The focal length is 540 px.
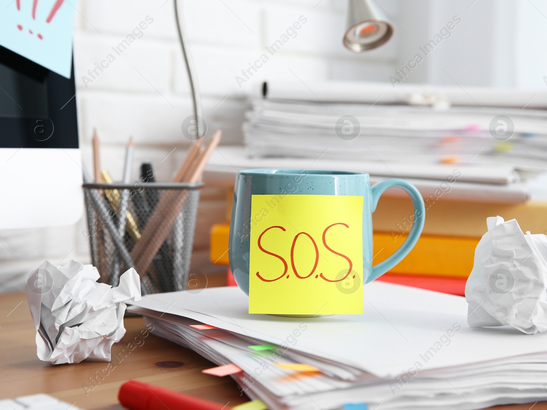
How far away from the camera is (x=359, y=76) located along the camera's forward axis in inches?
45.3

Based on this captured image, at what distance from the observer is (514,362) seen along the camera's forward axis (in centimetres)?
37

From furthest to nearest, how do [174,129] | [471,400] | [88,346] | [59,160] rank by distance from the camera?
[174,129] → [59,160] → [88,346] → [471,400]

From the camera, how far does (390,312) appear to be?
0.48m

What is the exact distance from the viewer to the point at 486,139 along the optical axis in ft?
2.60

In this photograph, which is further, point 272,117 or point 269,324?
point 272,117

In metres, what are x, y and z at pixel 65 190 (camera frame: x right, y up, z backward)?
(-0.21, 0.01, -0.55)

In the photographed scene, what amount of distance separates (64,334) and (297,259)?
7.7 inches

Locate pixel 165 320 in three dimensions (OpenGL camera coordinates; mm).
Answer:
(-96, -103, -479)

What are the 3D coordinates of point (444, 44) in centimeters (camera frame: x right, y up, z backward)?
(34, 32, -107)

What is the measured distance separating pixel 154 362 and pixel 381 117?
1.70ft

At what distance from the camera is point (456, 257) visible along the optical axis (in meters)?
0.72

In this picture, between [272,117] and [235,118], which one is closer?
[272,117]

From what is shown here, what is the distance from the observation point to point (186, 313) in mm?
458

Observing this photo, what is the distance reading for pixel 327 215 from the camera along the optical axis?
46 centimetres

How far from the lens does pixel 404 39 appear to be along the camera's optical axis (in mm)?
1187

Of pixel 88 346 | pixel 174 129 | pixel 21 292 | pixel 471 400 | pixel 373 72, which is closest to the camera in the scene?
pixel 471 400

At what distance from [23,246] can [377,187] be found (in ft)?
1.83

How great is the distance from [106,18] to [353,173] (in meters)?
0.53

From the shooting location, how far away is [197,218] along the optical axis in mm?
940

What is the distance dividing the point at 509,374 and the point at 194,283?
53 cm

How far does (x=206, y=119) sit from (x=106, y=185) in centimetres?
39

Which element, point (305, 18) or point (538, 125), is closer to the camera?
point (538, 125)
